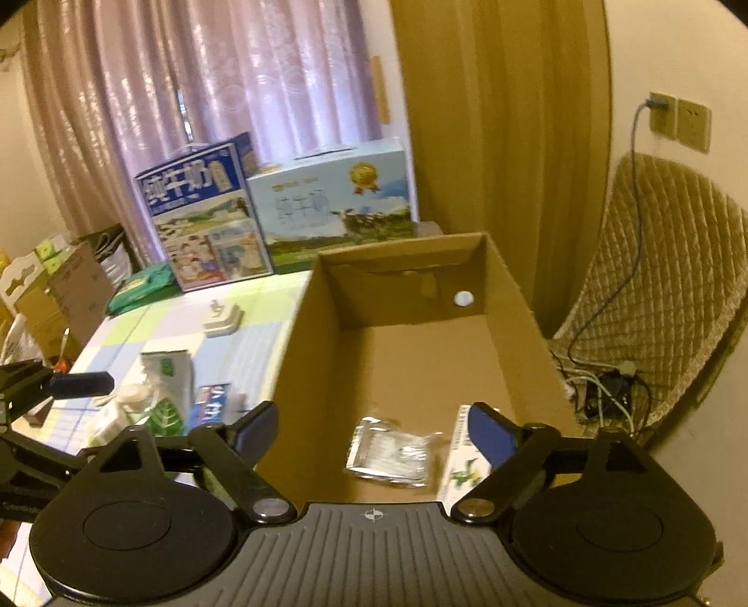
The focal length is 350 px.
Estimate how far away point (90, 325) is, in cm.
110.1
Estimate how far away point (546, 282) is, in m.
0.875
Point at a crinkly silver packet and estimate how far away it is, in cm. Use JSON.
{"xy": [393, 451], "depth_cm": 32.2}
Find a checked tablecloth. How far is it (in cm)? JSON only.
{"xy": [262, 299], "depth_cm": 61.1}
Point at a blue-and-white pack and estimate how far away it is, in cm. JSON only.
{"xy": [213, 404], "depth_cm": 39.4}
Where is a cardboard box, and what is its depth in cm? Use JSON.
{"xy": [299, 355], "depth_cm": 33.2}
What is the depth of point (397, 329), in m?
0.490
